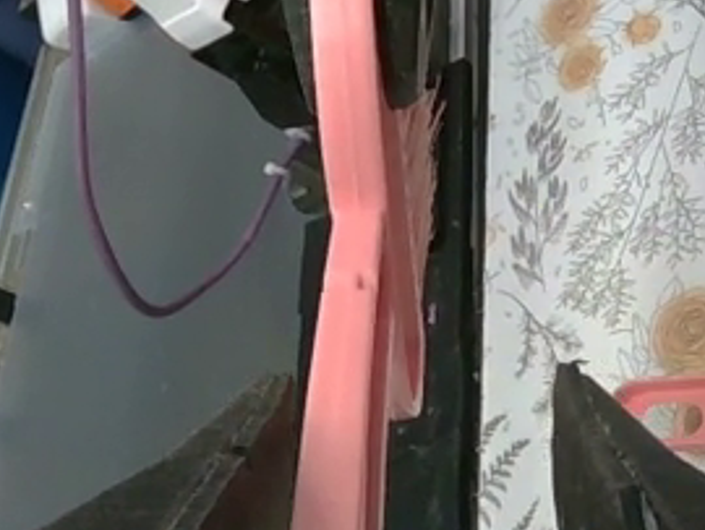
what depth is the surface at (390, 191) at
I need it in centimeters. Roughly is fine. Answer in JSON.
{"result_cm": 16}

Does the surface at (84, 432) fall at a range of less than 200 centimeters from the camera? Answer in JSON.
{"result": true}

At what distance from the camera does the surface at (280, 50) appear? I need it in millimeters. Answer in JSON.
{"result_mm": 521}

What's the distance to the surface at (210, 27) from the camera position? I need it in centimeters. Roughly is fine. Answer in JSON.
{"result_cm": 51}

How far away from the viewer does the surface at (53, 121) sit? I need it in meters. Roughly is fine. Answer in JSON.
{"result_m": 1.03}

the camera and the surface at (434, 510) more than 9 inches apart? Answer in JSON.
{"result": true}

